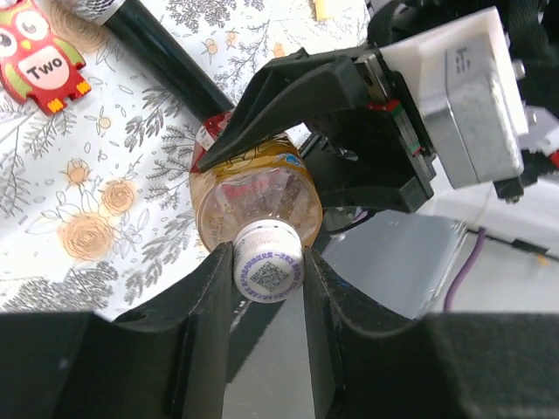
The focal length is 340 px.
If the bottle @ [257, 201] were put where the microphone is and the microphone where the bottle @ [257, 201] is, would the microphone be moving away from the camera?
no
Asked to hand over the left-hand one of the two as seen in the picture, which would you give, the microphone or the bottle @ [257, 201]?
the microphone
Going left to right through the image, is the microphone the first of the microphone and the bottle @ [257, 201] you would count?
yes
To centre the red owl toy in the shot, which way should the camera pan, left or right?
left
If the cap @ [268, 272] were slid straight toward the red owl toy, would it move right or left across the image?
left
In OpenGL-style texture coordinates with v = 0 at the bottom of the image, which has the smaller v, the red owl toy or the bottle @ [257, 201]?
the bottle
